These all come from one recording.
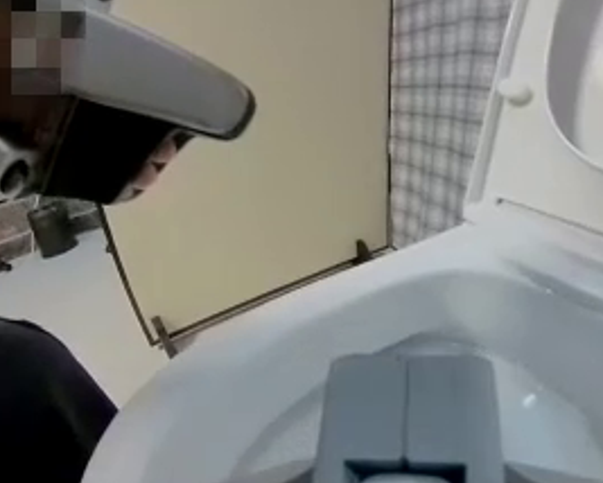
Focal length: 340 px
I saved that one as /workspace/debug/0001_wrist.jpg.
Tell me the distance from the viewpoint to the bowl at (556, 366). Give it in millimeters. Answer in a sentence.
Relative to the camera, the bowl at (556, 366) sits at a depth of 263 mm.
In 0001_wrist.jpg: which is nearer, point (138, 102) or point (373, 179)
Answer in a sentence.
For point (138, 102) versus point (373, 179), closer to the camera is point (138, 102).
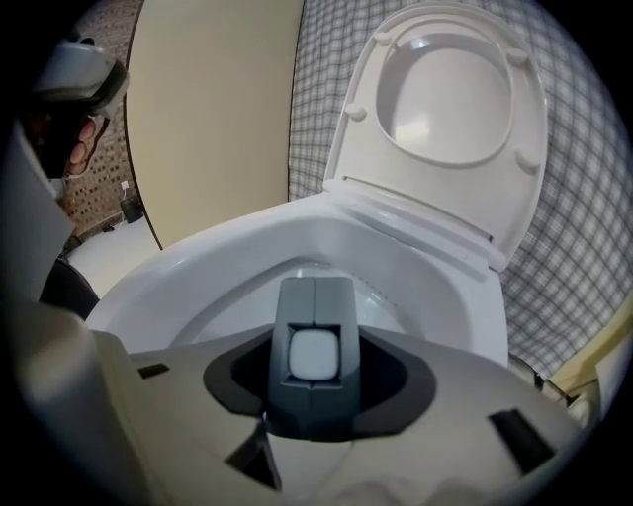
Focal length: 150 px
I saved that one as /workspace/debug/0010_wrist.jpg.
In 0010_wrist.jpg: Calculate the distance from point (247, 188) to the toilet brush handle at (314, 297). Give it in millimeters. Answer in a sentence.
Taking depth into account, point (247, 188) and the toilet brush handle at (314, 297) are 948 mm apart.
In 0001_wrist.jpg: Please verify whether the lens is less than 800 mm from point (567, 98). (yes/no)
yes
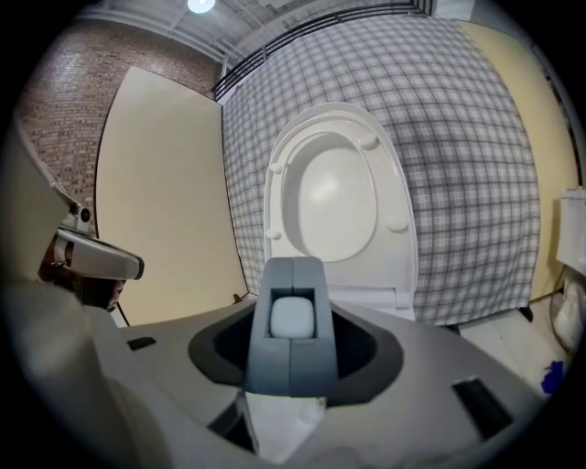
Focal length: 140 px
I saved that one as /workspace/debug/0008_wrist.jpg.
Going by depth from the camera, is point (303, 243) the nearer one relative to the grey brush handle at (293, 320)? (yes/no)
no
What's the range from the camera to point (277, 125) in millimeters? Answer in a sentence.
The z-distance from the camera to point (277, 125) is 626 mm.
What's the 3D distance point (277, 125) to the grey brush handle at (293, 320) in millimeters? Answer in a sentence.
From point (277, 125) to the grey brush handle at (293, 320) it is 845 mm.
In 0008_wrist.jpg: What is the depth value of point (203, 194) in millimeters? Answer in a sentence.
Point (203, 194) has a depth from the camera of 856 mm.
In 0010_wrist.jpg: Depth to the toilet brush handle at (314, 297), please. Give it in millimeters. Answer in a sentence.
Seen from the camera, the toilet brush handle at (314, 297) lies at a depth of 92 mm.
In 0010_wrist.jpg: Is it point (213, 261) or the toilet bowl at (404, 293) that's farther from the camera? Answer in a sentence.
Of the pair point (213, 261) and the toilet bowl at (404, 293), the one farther out is the toilet bowl at (404, 293).
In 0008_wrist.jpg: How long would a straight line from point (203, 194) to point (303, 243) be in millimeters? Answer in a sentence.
Taking depth into account, point (203, 194) and point (303, 243) are 875 mm apart.
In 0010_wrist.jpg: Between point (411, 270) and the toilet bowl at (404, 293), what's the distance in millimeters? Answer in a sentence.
The straight-line distance between point (411, 270) and the toilet bowl at (404, 293) is 40 mm.
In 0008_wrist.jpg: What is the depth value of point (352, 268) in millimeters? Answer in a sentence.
Relative to the camera, point (352, 268) sits at a depth of 287 mm.
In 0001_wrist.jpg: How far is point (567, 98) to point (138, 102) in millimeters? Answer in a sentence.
Point (567, 98) and point (138, 102) are 418 mm apart.
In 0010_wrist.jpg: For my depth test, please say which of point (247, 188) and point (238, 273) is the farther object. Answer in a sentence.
Between point (247, 188) and point (238, 273), the greater distance from the camera belongs to point (247, 188).
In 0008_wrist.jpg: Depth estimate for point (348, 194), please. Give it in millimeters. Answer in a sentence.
The picture puts point (348, 194) at a depth of 317 mm.
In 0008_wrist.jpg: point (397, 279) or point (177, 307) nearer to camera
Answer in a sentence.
Weighing point (397, 279) against point (177, 307) for camera distance, the nearer is point (397, 279).
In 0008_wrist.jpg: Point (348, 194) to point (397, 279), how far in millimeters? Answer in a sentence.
The 3D distance between point (348, 194) and point (397, 279) comes to 223 mm.
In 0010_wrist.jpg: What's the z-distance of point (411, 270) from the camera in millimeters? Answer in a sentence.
The distance between the lens and point (411, 270) is 194 mm.
